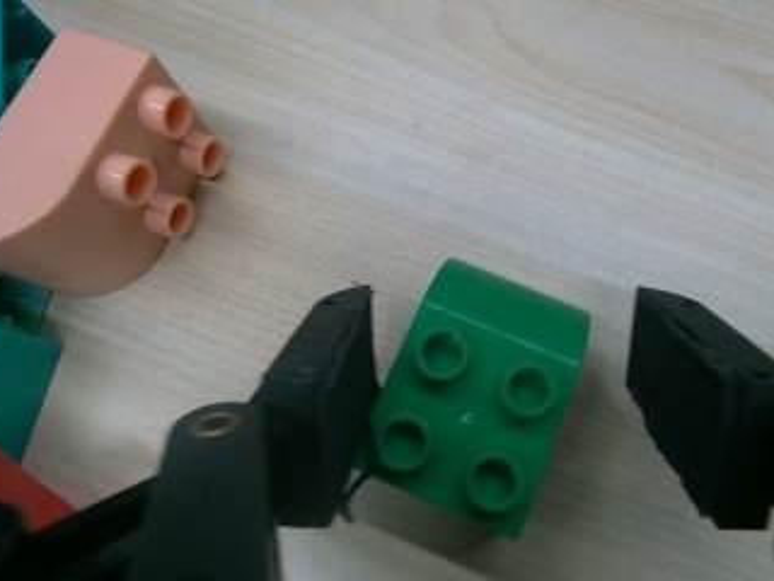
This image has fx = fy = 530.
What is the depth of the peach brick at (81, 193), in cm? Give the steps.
True size ≈ 4.8 cm
Edge pixels: (24, 276), (166, 71)
Apparent size = √((166 − 24)² + (276 − 71)²) = 249 px
Distance from the camera = focal length × true size ÷ apparent size = 530 × 4.8 ÷ 249 = 10.2 cm
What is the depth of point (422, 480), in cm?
8.1
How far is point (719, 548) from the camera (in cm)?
10.5
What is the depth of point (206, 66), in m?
0.137
